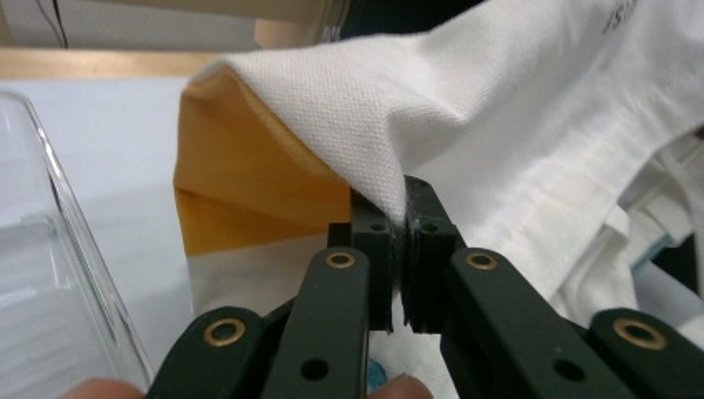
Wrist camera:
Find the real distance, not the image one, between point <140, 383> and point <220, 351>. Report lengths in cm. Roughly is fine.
14 cm
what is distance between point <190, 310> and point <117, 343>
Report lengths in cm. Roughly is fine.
3 cm
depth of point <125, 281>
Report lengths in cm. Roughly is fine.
19 cm
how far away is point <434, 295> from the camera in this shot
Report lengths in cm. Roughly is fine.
8 cm
